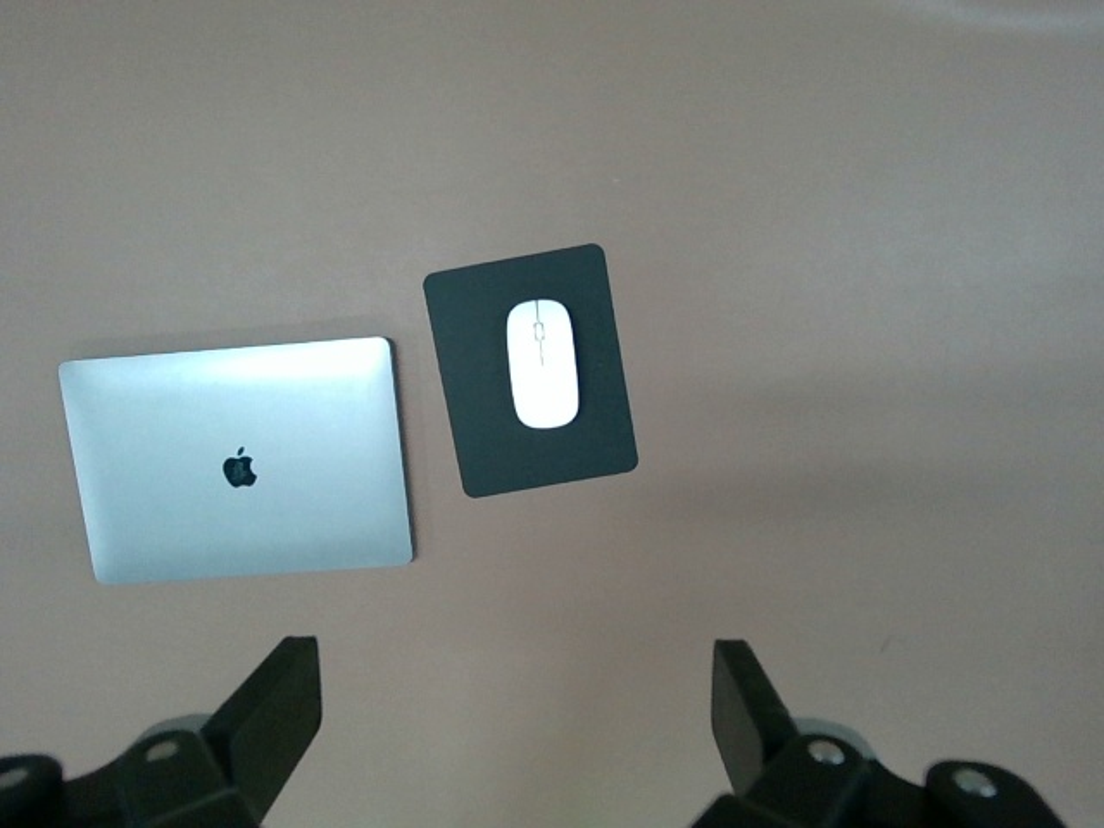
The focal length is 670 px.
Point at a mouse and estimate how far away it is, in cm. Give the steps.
Location: (539, 323)
Endpoints: (537, 299), (548, 428)
Size in pixels = sqrt((548 - 537)^2 + (428 - 299)^2) = 129 px
True size ≈ 11.4 cm
Depth = focal length * true size / size in pixels = 670 * 11.4 / 129 = 59.2 cm
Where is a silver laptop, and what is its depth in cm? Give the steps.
Location: (238, 461)
Endpoints: (77, 474), (400, 450)
Size in pixels = sqrt((400 - 77)^2 + (474 - 450)^2) = 324 px
True size ≈ 30.3 cm
Depth = focal length * true size / size in pixels = 670 * 30.3 / 324 = 62.7 cm
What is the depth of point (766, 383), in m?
0.611
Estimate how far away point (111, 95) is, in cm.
57.7
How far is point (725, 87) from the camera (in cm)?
57.8
